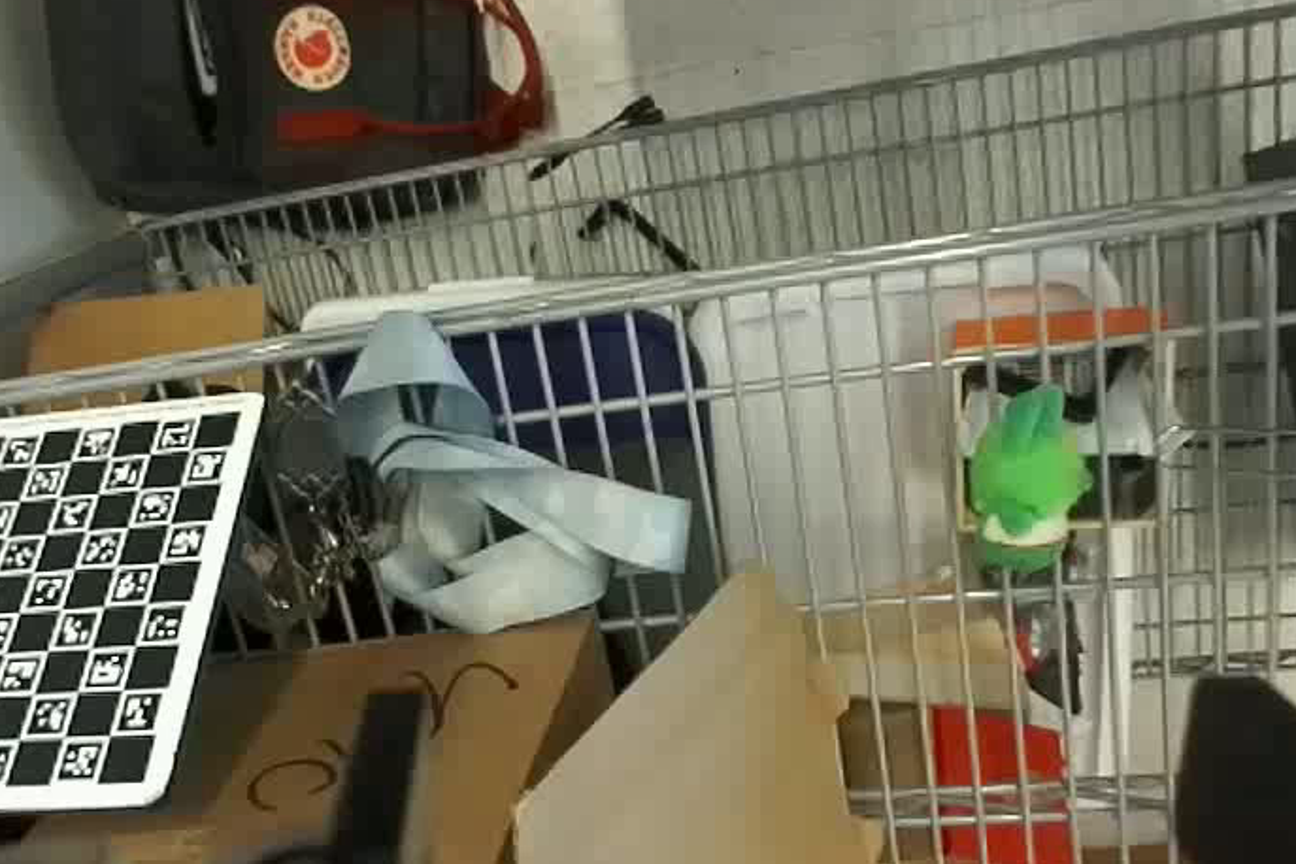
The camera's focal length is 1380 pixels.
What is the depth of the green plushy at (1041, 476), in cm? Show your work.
Actual size ≈ 4.8 cm
Edges: (970, 491), (1086, 467)
Size in pixels = sqrt((1086 - 970)^2 + (491 - 467)^2) = 118 px
Distance from the camera = focal length * actual size / size in pixels = 1380 * 4.8 / 118 = 56.1 cm
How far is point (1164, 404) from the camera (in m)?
0.890
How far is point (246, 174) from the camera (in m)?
1.222
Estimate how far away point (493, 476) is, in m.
0.609
